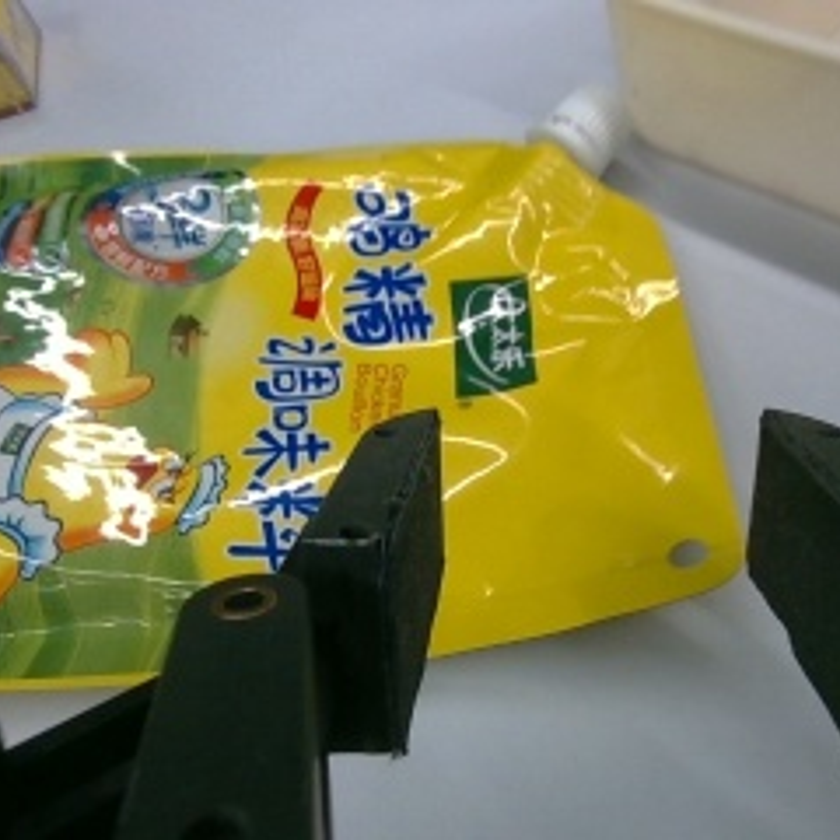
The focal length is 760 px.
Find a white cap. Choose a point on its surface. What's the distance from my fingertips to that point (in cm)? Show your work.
Where the fingertips would meet: pixel (593, 463), depth ~ 11.2 cm
White cap: pixel (582, 127), depth ~ 19.3 cm
Ahead = object depth - fingertip depth = 19.3 - 11.2 = 8.1 cm
Right of the fingertips ~ 0.4 cm
Down from the fingertips ~ -8.1 cm
Distance = sqrt(ahead**2 + right**2 + down**2) = sqrt(8.1**2 + 0.4**2 + (-8.1)**2) = 11.5 cm
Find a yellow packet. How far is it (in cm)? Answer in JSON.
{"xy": [99, 376], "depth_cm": 16.9}
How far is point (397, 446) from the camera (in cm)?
9.2
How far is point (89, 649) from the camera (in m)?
0.147
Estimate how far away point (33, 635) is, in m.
0.150
